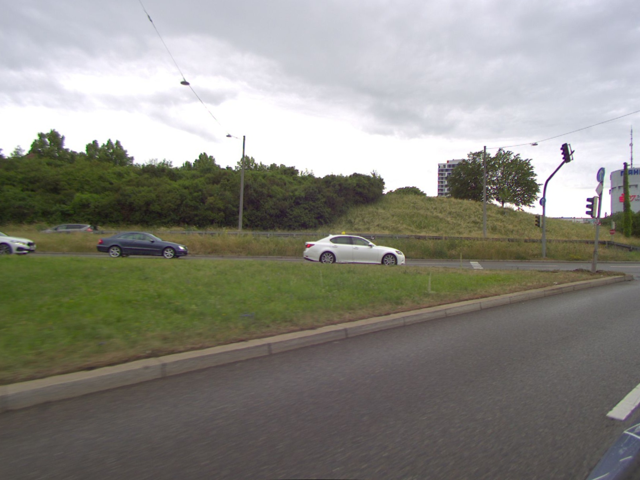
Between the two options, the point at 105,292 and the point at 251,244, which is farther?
the point at 251,244

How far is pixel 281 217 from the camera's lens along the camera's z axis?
4584cm

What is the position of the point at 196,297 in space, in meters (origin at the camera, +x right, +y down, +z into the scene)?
(-2.37, 1.05, 7.60)

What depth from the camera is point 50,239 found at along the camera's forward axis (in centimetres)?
2603

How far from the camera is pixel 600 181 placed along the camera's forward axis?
54.7 feet

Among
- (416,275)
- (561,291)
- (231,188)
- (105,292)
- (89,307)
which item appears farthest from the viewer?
(231,188)

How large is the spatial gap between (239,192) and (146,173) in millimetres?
16919

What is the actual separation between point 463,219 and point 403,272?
4097cm

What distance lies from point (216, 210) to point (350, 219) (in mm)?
15982

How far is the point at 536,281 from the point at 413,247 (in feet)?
53.6

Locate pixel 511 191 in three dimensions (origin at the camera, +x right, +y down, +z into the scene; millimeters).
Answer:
(27443, -6679, 57049)

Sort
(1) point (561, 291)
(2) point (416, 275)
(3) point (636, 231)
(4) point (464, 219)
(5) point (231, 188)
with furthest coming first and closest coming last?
(3) point (636, 231) > (4) point (464, 219) > (5) point (231, 188) > (2) point (416, 275) > (1) point (561, 291)

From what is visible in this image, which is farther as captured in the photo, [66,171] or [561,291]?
[66,171]

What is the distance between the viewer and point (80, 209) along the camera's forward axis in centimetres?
4237

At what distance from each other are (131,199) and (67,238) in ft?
54.1

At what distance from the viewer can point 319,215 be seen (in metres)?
47.7

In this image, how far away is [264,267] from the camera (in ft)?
42.0

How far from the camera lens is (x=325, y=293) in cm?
834

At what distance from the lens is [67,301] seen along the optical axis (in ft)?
22.5

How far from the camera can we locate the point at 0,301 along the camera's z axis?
6958 millimetres

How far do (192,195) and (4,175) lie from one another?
65.9ft

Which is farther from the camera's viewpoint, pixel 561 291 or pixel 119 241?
pixel 119 241

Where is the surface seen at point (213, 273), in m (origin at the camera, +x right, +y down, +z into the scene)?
(-3.00, 0.90, 11.12)
